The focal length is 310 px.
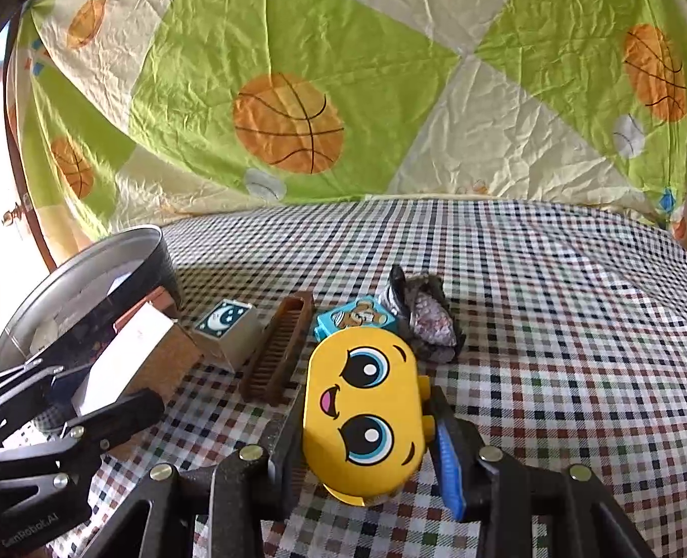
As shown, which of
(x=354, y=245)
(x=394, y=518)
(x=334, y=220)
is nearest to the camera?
(x=394, y=518)

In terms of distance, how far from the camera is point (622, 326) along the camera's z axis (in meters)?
0.173

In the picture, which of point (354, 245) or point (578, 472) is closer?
point (578, 472)

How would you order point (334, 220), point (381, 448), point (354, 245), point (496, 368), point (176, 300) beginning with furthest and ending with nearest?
point (334, 220) → point (354, 245) → point (176, 300) → point (496, 368) → point (381, 448)

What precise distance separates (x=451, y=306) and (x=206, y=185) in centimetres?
44.2

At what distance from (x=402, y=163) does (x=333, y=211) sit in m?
0.116

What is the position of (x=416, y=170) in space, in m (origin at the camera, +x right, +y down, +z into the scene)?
(0.097, -0.152, 0.401)

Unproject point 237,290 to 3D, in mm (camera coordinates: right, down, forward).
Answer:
(-103, 9, 288)

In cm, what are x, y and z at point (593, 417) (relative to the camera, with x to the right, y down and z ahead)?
(14.5, 7.7, 12.3)

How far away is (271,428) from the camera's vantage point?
8.7 cm

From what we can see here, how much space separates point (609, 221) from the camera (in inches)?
11.33

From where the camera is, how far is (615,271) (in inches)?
9.14

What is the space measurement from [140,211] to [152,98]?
0.232 meters

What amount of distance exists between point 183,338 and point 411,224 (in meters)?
0.286

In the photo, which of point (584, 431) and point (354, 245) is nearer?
point (584, 431)

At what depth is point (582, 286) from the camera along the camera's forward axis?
0.223m

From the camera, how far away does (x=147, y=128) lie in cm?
40.5

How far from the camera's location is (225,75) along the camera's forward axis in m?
0.343

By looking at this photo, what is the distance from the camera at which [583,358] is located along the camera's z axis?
16.0cm

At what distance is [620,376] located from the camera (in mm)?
138

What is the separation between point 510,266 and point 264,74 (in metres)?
0.380

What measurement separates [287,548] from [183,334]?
112 millimetres

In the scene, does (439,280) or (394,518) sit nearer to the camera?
(394,518)
